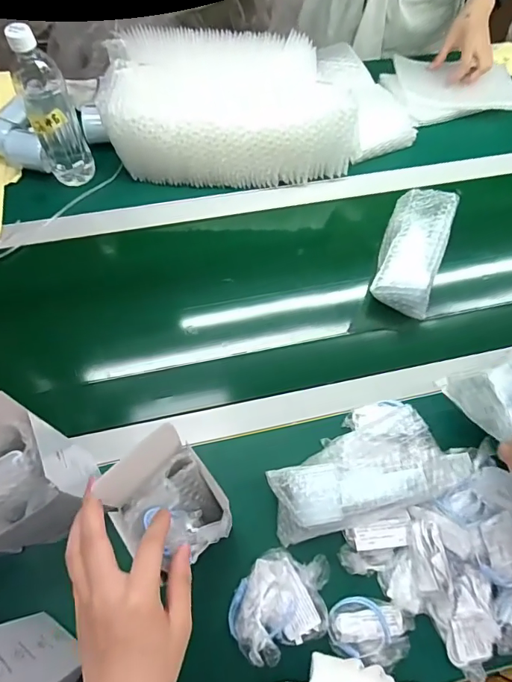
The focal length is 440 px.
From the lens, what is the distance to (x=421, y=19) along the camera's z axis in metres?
0.84

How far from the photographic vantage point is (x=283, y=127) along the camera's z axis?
63.6 centimetres

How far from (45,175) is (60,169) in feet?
0.14

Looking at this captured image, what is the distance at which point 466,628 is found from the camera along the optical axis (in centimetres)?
45.8

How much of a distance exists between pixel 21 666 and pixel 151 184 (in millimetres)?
635

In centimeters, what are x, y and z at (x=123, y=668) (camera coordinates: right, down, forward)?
(-8.1, 20.0, 26.9)

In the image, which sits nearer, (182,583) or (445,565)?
(182,583)

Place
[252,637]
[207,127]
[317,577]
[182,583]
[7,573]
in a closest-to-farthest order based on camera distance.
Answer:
[182,583] < [252,637] < [317,577] < [7,573] < [207,127]

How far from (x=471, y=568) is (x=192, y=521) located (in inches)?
12.82

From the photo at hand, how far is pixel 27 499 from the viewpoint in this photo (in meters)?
0.38

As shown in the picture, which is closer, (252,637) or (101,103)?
(252,637)

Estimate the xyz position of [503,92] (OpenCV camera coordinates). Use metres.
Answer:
(0.441, -0.444, 0.787)

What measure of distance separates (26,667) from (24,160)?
0.67 metres

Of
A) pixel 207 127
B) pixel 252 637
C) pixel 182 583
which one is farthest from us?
pixel 207 127

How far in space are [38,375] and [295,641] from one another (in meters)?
0.87

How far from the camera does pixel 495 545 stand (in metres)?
0.48

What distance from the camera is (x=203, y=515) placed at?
1.300ft

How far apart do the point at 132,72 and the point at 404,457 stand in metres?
0.65

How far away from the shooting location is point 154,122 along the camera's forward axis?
619mm

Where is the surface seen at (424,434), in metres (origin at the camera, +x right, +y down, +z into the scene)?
(0.194, 0.108, 0.508)

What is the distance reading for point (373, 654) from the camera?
0.46 m

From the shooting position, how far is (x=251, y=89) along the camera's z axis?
663 mm

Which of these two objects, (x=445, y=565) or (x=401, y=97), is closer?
(x=445, y=565)
